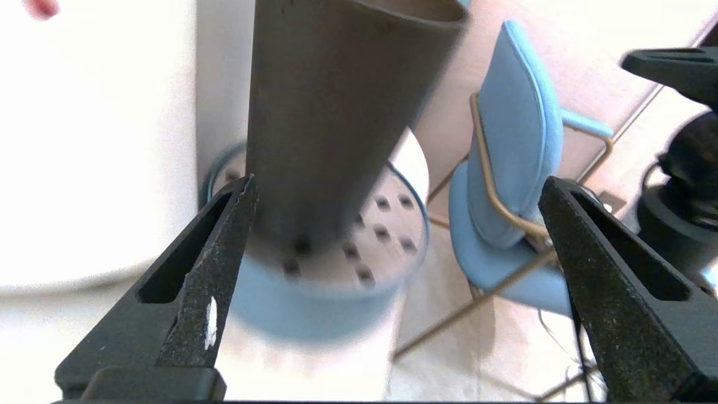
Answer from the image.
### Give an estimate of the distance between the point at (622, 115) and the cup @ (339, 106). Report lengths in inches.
50.8

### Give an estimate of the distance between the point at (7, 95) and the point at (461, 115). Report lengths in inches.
47.6

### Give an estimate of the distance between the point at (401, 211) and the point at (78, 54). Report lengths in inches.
6.6

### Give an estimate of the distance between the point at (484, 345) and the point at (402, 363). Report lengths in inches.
11.9

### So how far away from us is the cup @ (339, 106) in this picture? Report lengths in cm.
13.6

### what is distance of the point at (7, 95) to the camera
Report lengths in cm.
12.3

